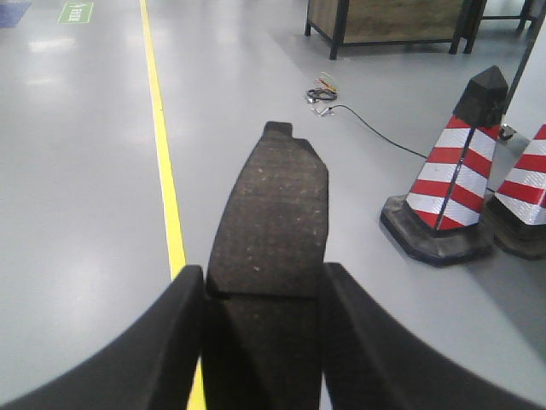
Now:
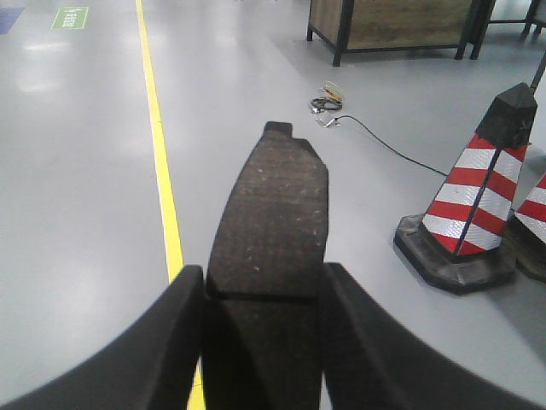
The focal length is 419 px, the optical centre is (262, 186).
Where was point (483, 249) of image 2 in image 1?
[462, 225]
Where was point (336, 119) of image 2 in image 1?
[330, 108]
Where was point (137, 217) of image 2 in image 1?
[139, 196]
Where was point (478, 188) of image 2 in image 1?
[455, 165]
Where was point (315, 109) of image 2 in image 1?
[310, 100]
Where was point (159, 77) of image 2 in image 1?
[161, 69]
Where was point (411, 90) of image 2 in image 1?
[405, 82]
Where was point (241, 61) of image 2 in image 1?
[241, 54]
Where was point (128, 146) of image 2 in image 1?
[131, 132]
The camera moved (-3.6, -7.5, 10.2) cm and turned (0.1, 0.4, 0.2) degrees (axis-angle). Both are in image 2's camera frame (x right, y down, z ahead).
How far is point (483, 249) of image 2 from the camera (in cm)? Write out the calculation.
In image 1: (462, 225)
Lens distortion: small
Corrected for the turn = (462, 225) rotated by (-0.1, -0.4, -0.2) degrees = (459, 225)
Parallax in x = 459 − 483 = -24 px
Pixels from centre = 459 − 262 = 197 px
Depth = (focal length × move right − pixels from centre × move ahead) / parallax = (419 × (-3.6) − 197 × 10.2) / (-24) = (-1508.4 − 2009.4) / (-24) = -3517.8 / (-24) = 146.6 cm
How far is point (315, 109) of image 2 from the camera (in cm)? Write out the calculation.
In image 1: (310, 100)
Lens distortion: small
Corrected for the turn = (310, 100) rotated by (-0.1, -0.4, -0.2) degrees = (307, 101)
Parallax in x = 307 − 315 = -8 px, too small to triangulate
Estimated depth ≈ 250.8 cm
